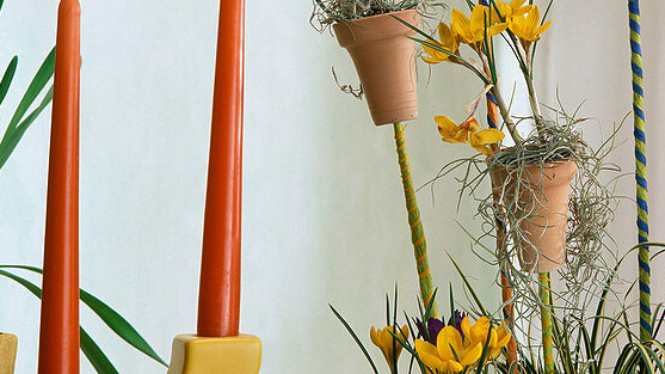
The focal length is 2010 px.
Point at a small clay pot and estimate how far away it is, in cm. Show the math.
Location: (383, 63)
Endpoints: (373, 17), (398, 121)
Size in pixels = √((398 − 373)² + (121 − 17)²) = 107 px
Physical size ≈ 6.1 cm
Distance from the camera = focal length × physical size ÷ size in pixels = 2010 × 6.1 ÷ 107 = 114.6 cm
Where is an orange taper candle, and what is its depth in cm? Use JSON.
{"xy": [61, 224], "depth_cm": 105.7}
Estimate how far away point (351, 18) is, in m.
1.149
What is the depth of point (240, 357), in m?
1.078
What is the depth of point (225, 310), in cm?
108.6
